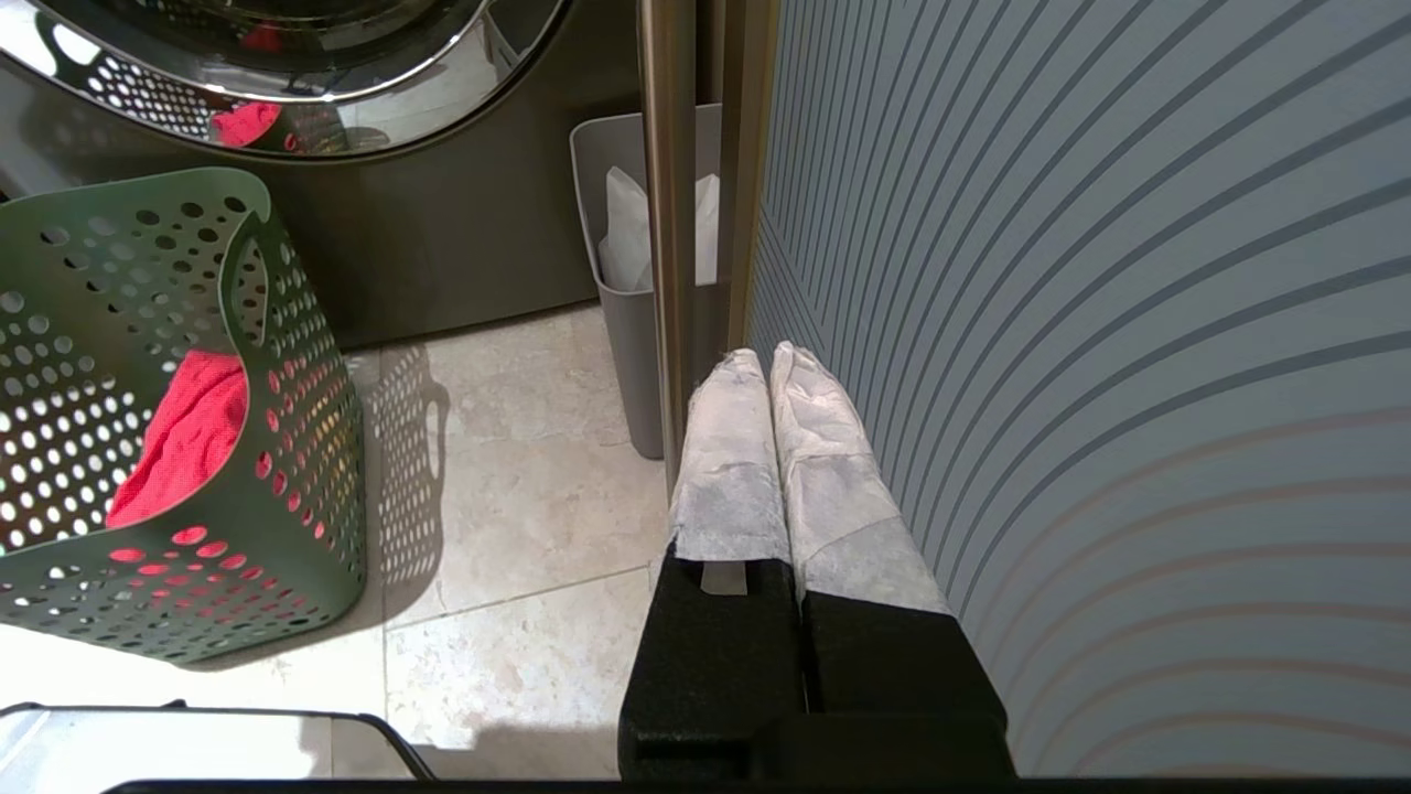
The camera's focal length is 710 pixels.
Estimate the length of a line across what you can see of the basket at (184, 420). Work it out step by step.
True size ≈ 46.9 cm
Opposite edges: (184, 170), (184, 663)
Size in the image = 663 - 170 = 493 px
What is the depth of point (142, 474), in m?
0.66
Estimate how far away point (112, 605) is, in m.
0.54
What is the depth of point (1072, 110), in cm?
18.5
